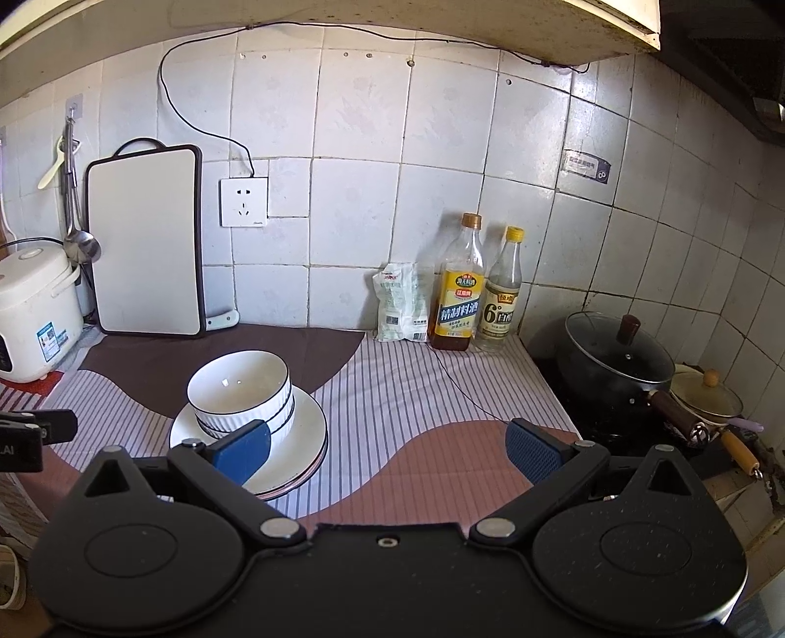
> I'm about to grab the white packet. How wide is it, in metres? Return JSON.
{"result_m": 0.097}
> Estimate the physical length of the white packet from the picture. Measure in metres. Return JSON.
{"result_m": 0.142}
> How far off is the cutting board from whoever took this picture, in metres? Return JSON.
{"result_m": 0.525}
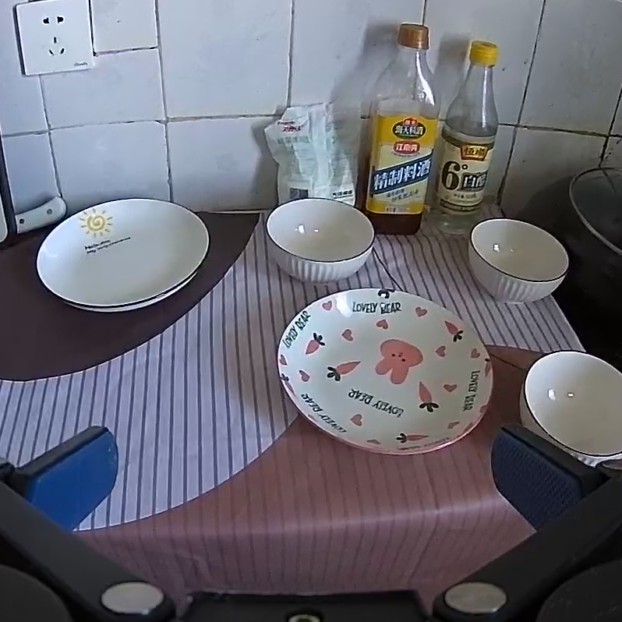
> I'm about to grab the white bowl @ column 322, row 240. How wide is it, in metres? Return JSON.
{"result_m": 0.114}
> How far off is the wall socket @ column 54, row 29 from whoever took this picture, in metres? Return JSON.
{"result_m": 0.566}
